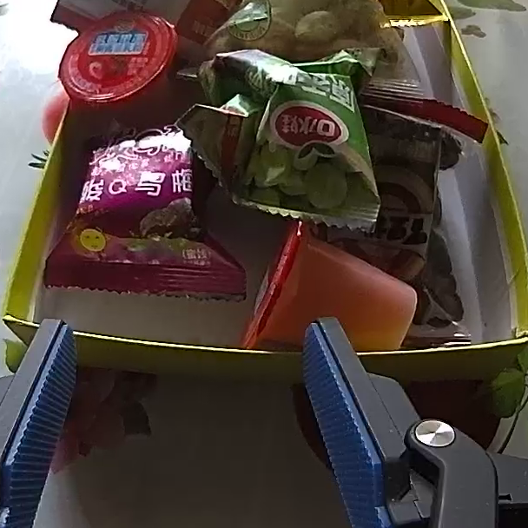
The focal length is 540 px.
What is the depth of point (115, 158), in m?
0.177
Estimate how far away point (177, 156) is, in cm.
16.9
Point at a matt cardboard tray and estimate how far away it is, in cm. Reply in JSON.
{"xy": [169, 346], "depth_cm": 13.4}
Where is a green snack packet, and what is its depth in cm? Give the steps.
Position in the image: (280, 131)
Opposite edges: (189, 138), (366, 139)
Size in pixels = √((366 − 189)² + (139 − 138)²) = 177 px
Physical size ≈ 4.8 cm
Depth = focal length × physical size ÷ size in pixels = 540 × 4.8 ÷ 177 = 14.6 cm
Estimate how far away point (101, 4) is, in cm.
20.8
